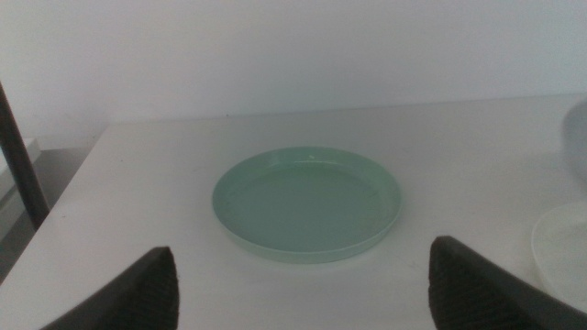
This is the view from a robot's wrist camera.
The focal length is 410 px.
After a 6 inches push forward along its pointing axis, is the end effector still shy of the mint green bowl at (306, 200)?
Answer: Yes.
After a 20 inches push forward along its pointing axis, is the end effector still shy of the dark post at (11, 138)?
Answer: No.
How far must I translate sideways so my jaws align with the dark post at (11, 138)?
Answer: Best guess: 10.4 inches to the left.
